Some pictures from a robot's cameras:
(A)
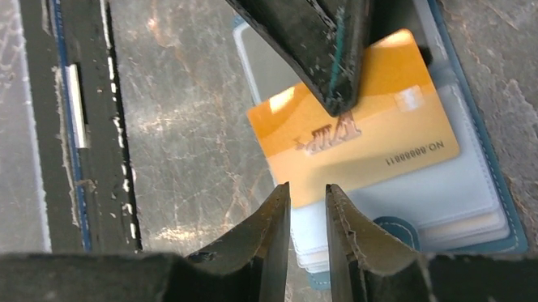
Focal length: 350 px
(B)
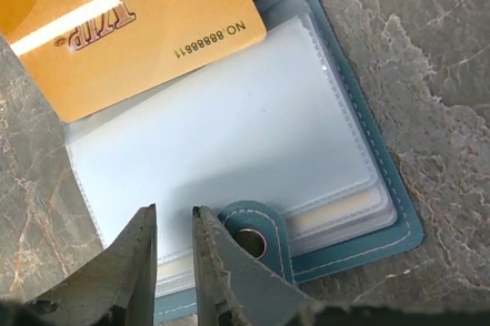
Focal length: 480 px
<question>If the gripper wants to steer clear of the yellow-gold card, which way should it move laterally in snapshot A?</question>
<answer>left</answer>
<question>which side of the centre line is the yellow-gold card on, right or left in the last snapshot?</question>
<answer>left</answer>
